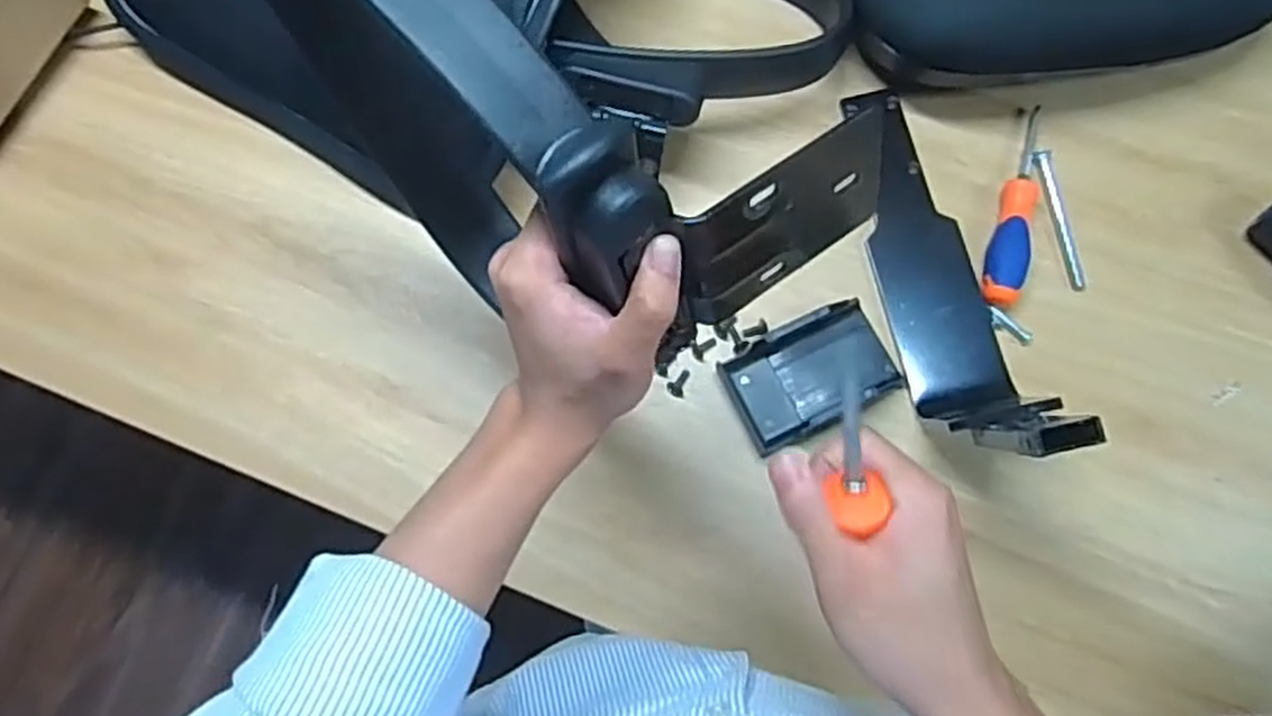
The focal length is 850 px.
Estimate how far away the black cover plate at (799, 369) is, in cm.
65.1
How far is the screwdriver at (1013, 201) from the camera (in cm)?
68.9
